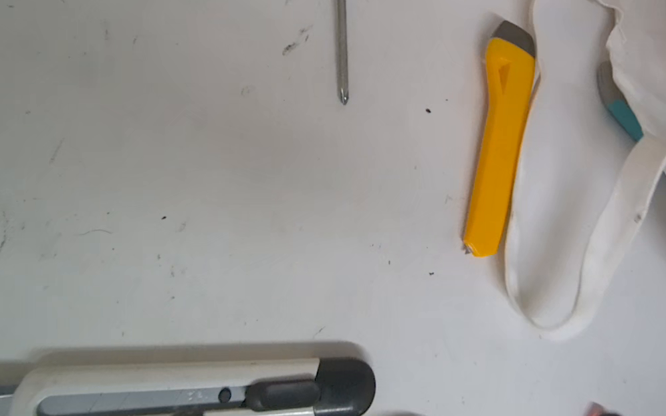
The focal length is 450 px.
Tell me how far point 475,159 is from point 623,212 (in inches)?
5.06

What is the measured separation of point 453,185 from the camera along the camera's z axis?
276mm

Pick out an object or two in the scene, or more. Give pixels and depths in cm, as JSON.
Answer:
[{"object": "white art knife", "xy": [167, 394], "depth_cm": 21.0}]

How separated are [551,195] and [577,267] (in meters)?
0.052

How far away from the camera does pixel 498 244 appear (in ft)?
0.906

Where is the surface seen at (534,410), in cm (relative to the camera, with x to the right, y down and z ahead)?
(12.8, 11.9, 27.3)

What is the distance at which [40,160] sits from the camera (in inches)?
8.31

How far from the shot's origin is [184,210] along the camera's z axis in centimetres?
22.6

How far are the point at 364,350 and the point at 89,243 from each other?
0.138 meters

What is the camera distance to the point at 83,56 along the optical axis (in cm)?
22.2

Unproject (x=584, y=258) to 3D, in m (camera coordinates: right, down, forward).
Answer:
(0.184, 0.034, 0.304)

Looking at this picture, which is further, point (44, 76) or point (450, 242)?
point (450, 242)

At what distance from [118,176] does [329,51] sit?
126 mm

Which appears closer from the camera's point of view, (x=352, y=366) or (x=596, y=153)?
(x=352, y=366)

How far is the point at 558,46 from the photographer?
327 mm

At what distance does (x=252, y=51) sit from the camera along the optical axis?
0.247 m

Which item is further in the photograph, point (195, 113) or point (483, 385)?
point (483, 385)

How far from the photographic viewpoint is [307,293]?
239 mm
